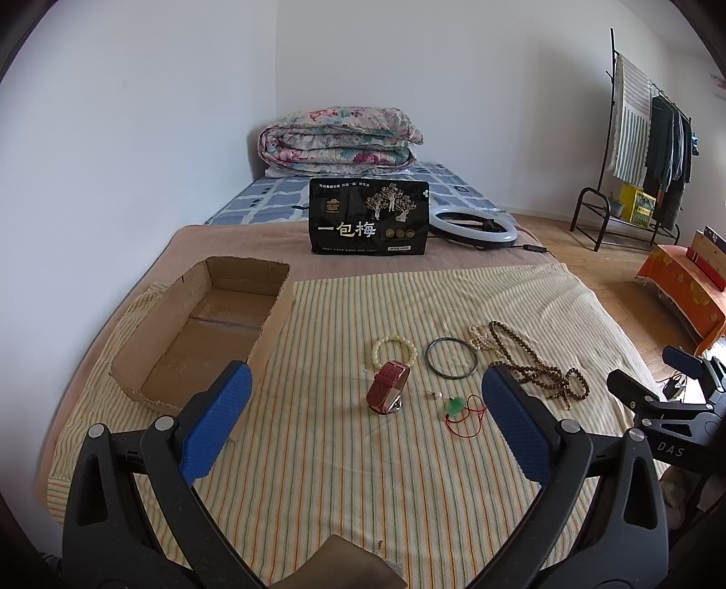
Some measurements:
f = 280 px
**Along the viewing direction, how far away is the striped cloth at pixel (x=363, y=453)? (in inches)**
Its depth is about 9.5 in.

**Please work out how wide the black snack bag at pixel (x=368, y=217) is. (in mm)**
151 mm or so.

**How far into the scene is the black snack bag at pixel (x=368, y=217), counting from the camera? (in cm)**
Roughly 53.6 cm from the viewpoint.

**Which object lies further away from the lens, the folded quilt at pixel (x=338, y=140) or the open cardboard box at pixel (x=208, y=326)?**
The folded quilt is deeper.

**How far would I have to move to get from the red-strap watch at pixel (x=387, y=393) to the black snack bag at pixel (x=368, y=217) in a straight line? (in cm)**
Estimated: 37.1 cm.

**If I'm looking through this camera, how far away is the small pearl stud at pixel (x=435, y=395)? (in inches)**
About 11.6 in from the camera.

